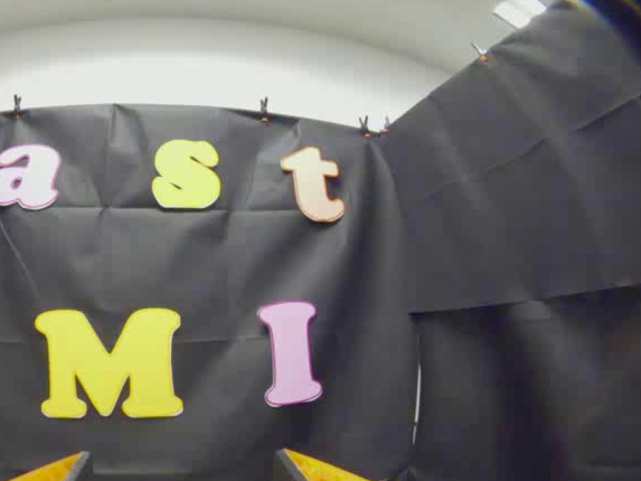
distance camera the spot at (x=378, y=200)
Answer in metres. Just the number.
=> 1.115
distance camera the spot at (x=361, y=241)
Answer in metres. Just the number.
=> 1.043
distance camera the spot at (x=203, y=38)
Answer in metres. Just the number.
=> 1.179
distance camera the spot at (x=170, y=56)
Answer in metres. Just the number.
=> 1.088
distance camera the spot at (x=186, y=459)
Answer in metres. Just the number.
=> 0.647
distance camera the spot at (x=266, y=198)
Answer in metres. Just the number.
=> 0.997
